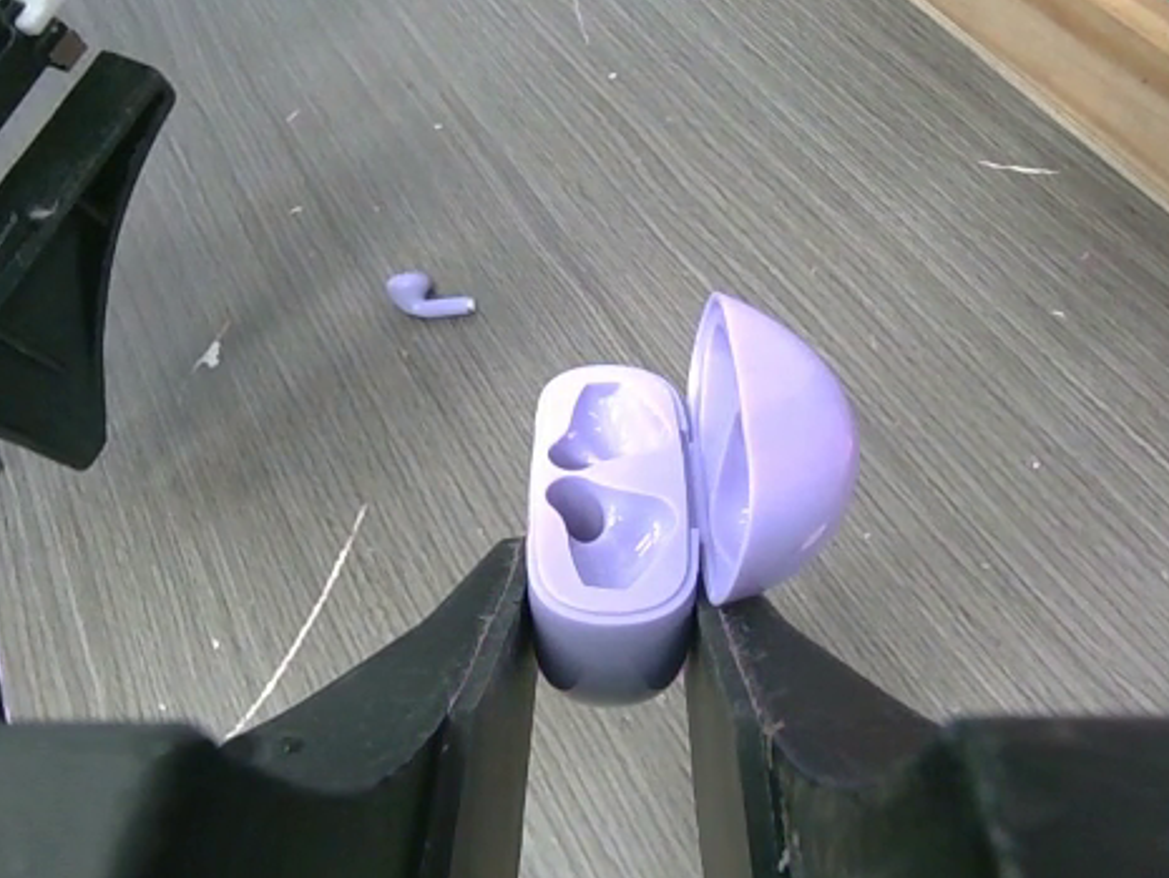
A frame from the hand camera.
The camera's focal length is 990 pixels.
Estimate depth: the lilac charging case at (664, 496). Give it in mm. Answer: 123 millimeters
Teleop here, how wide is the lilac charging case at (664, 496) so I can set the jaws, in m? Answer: 0.045 meters
